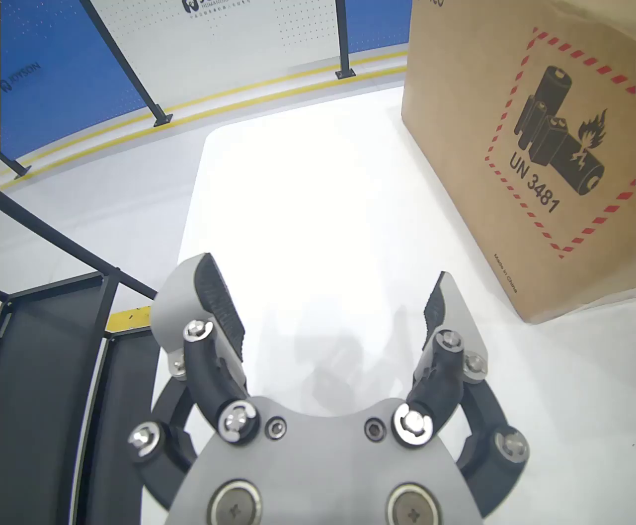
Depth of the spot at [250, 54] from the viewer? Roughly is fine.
About 1.59 metres from the camera.

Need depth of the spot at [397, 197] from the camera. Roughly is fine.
Roughly 0.26 metres.

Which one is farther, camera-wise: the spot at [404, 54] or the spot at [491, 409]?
The spot at [404, 54].

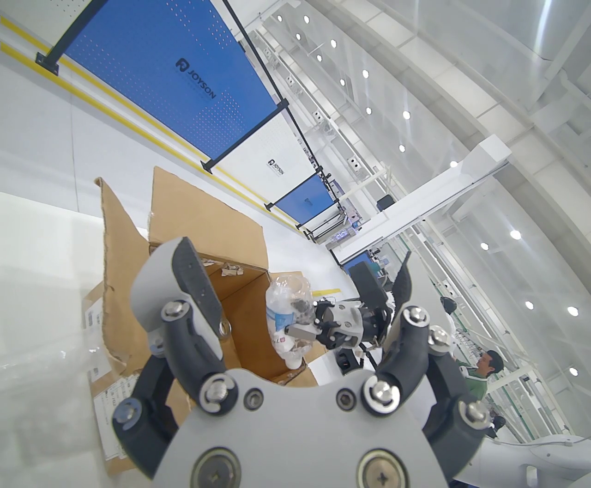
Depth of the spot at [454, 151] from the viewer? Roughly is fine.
About 5.47 metres from the camera.

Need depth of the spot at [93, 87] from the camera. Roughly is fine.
Roughly 1.48 metres.

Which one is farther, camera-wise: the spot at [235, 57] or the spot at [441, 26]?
The spot at [441, 26].

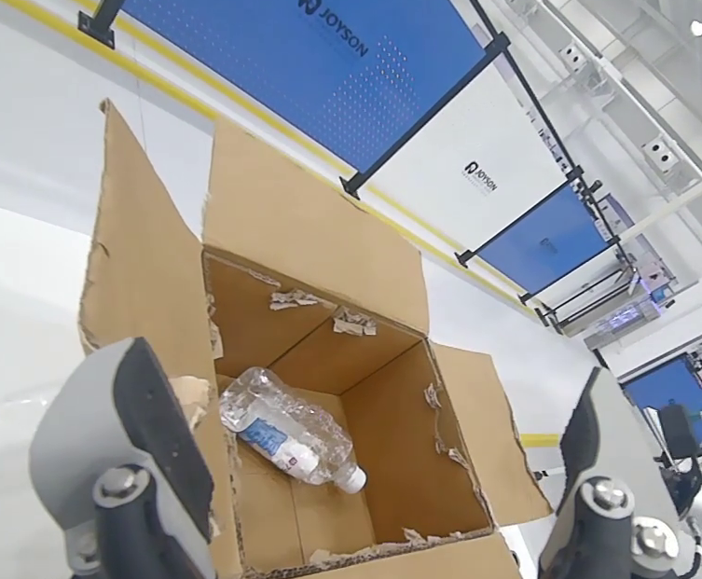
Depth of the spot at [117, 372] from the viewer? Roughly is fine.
About 0.09 metres from the camera.

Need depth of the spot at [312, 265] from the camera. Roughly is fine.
Roughly 0.42 metres.

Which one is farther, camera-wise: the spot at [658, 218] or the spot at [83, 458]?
The spot at [658, 218].

